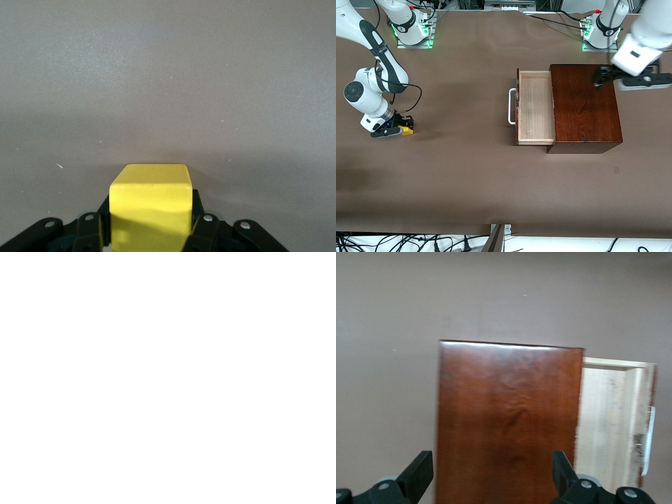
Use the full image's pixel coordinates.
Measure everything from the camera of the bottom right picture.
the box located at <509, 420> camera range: 36.5 cm
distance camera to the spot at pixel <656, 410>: 57.1 cm
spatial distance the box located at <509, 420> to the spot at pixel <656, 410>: 46.7 cm
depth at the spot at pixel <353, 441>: 58.9 cm
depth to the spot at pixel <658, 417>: 57.2 cm
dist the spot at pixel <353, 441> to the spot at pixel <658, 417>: 88.1 cm
